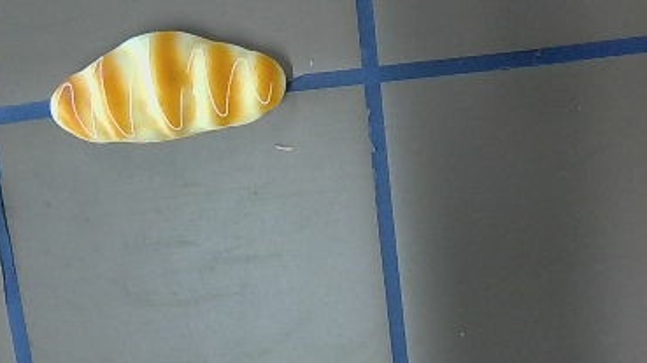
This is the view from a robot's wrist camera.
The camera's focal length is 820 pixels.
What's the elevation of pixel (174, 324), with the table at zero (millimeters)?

Pixel (174, 324) is 0 mm above the table.

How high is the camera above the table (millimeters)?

The lens's height over the table is 500 mm.

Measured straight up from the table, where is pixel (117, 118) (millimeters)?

Pixel (117, 118) is 32 mm above the table.

